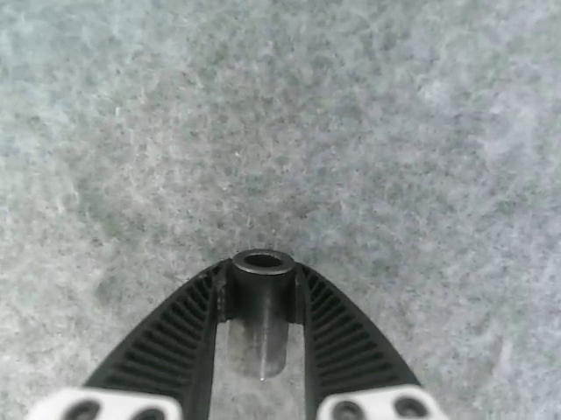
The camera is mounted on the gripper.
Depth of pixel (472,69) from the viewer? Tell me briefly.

Its depth is about 11.6 cm.

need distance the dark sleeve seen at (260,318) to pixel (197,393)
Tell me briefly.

Best guess: 3.4 cm.

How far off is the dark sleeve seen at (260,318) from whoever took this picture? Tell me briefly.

The depth is 11.3 cm.

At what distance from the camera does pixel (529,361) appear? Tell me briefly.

Its depth is about 12.7 cm.

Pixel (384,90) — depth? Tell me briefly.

Pixel (384,90) sits about 11.9 cm away.

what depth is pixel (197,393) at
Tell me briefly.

8.3 cm from the camera.

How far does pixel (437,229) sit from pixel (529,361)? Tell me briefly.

Looks like 5.3 cm.

